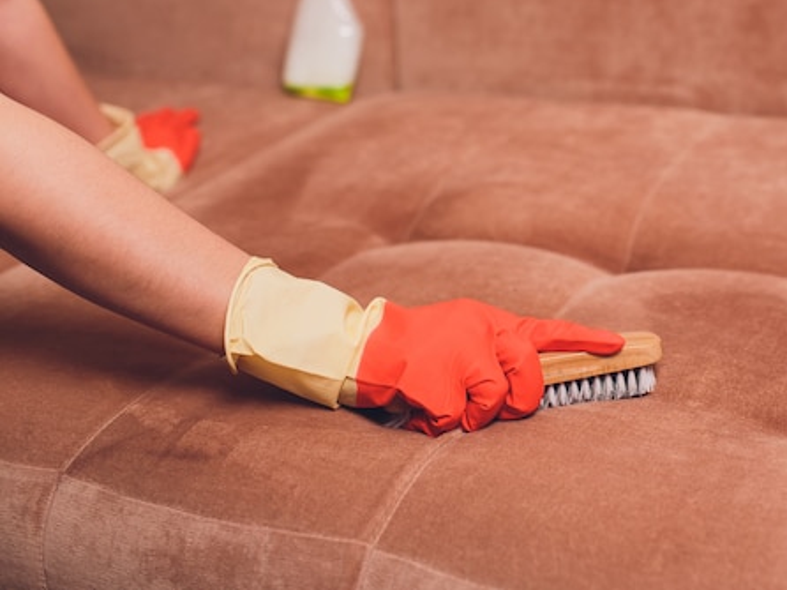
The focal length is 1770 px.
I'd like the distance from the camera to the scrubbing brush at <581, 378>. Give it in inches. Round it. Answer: 47 in.
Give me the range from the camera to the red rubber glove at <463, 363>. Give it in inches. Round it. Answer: 46 in.
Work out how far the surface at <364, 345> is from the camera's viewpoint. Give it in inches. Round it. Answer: 47 in.
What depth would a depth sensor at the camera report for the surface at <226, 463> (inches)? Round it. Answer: 45 in.
